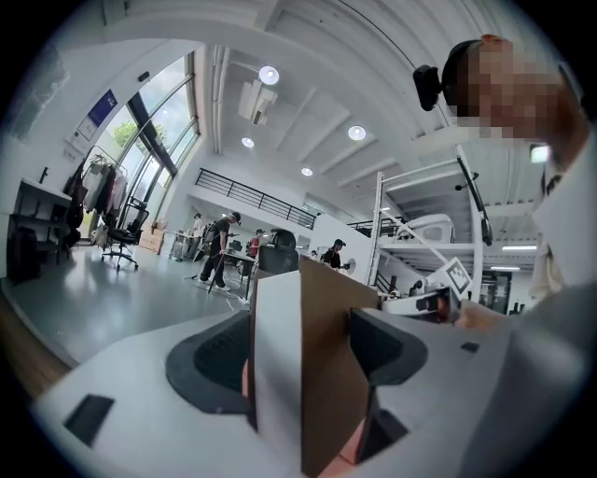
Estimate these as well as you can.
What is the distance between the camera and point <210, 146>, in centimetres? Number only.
481

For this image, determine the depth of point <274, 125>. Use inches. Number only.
175

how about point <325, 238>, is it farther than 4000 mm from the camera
Yes

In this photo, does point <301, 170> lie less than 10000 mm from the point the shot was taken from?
Yes

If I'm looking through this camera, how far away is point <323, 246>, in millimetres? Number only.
6099

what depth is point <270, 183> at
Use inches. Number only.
252

